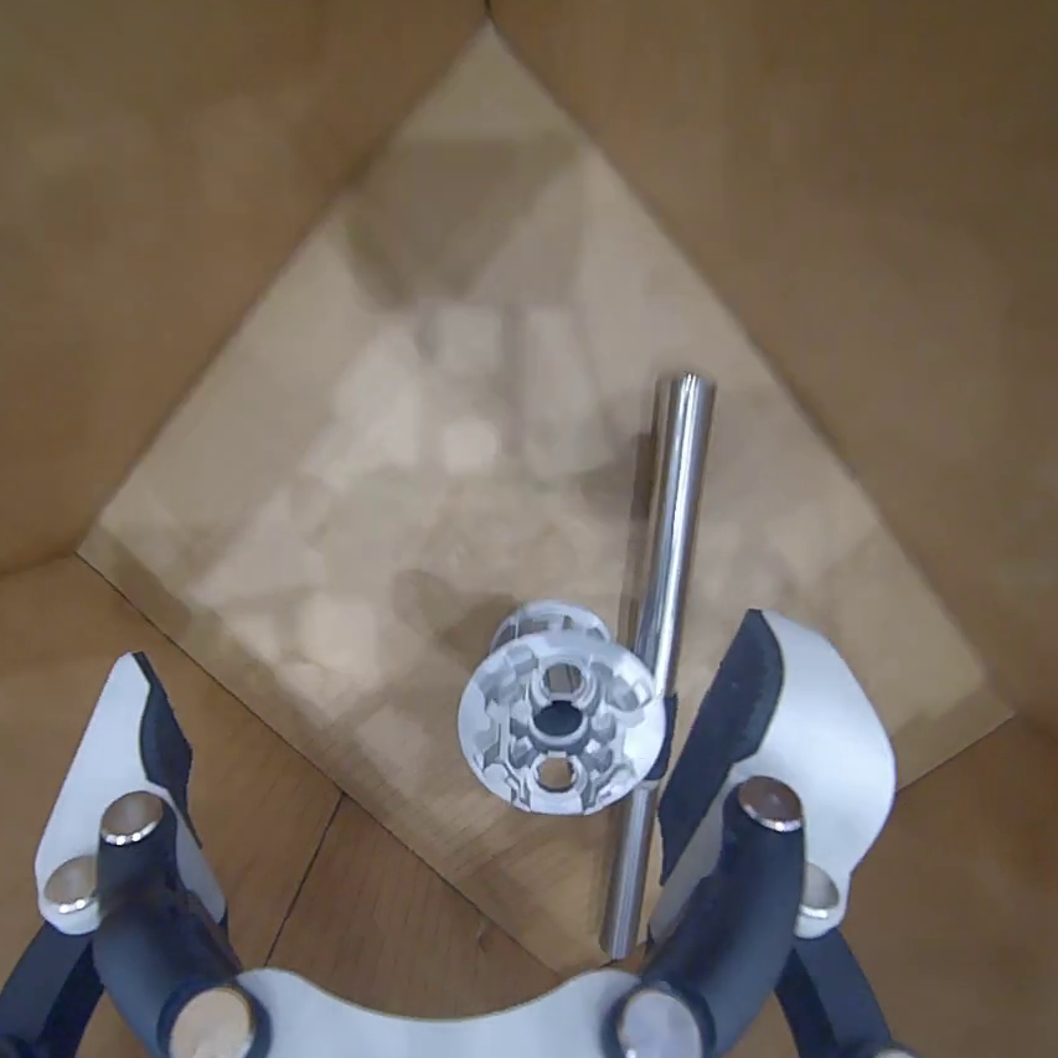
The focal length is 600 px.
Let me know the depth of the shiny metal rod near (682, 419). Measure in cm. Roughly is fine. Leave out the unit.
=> 19
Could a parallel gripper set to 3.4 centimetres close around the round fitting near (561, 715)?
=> no
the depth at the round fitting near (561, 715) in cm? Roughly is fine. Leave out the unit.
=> 18
